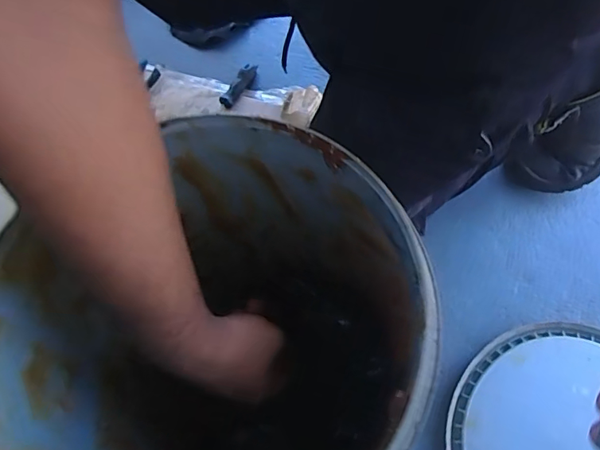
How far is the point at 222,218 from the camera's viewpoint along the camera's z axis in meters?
0.511

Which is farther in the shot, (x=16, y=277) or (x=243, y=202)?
(x=243, y=202)

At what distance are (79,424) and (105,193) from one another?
254mm

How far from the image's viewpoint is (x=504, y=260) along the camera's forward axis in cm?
68.0

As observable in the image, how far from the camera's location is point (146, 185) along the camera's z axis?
280 mm

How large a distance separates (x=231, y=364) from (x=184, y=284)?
8.4 centimetres

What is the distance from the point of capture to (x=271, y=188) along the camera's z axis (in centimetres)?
44.9

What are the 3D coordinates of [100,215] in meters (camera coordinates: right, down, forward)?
(-0.101, -0.005, 0.265)

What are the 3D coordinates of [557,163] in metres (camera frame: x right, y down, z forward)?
(0.384, -0.092, 0.663)

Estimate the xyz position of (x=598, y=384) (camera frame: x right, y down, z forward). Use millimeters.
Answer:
(385, 206, 568)

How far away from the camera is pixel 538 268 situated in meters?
0.666

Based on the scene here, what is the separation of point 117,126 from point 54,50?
0.045 metres

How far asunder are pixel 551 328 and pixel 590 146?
0.848 feet

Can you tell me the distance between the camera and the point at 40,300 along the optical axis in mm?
400

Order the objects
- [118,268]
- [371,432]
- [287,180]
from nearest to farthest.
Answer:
[118,268] < [287,180] < [371,432]

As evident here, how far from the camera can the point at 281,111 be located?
32.79 inches

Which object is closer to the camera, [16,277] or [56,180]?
[56,180]

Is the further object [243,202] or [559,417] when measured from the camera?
[559,417]

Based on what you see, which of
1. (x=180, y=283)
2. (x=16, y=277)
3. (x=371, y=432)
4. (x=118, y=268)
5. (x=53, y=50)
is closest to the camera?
(x=53, y=50)

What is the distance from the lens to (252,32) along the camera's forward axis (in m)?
0.922

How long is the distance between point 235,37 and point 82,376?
68.9 cm

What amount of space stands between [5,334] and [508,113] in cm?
46.6

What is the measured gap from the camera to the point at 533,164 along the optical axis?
0.668 m
